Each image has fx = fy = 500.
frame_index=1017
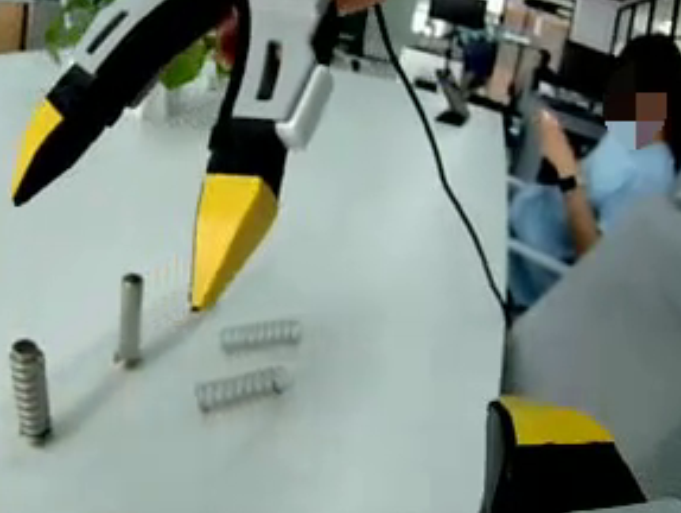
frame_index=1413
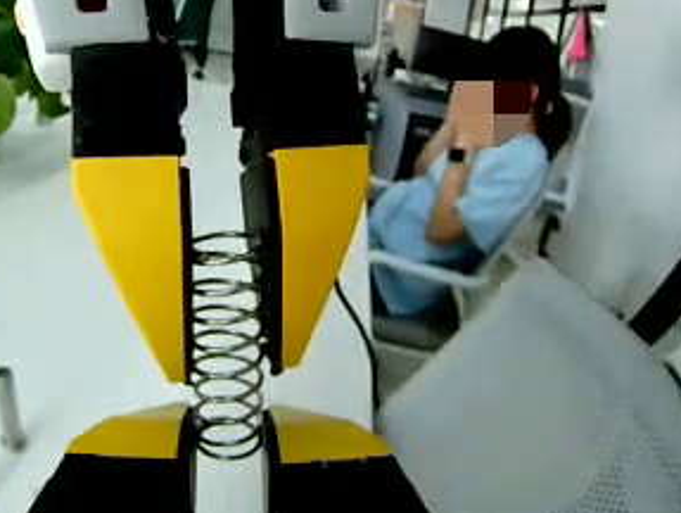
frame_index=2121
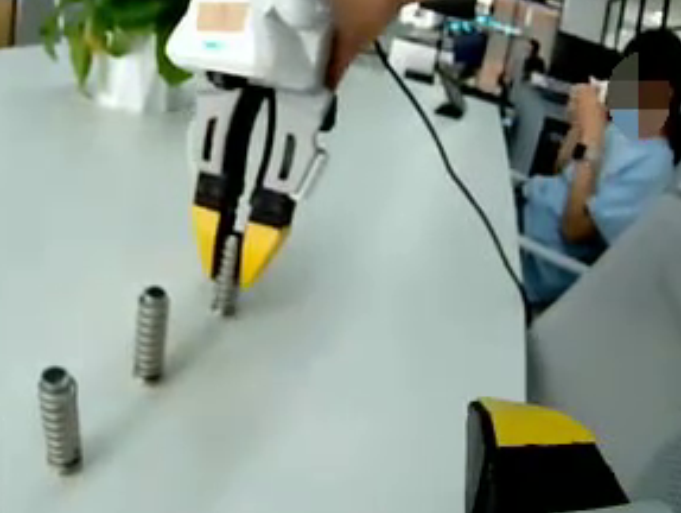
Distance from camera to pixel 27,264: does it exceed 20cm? yes
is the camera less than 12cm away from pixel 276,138 no
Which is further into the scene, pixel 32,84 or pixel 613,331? pixel 32,84
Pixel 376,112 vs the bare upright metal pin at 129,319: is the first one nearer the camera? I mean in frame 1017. no
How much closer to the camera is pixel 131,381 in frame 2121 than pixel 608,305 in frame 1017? 6.7cm
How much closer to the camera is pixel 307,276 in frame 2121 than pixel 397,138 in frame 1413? 235.1cm
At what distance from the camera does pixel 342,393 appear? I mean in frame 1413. ~37.4cm
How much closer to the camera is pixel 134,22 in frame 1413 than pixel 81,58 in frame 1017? 10.8cm
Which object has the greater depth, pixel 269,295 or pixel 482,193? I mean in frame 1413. pixel 482,193
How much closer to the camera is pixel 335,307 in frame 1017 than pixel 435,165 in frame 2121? 40.2cm
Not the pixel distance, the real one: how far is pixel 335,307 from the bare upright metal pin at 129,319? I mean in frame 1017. ~16.8cm
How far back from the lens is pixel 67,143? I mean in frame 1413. ~72.8cm
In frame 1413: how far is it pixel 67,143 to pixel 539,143 ~96.1cm
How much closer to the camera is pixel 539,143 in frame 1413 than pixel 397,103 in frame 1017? 31.7cm
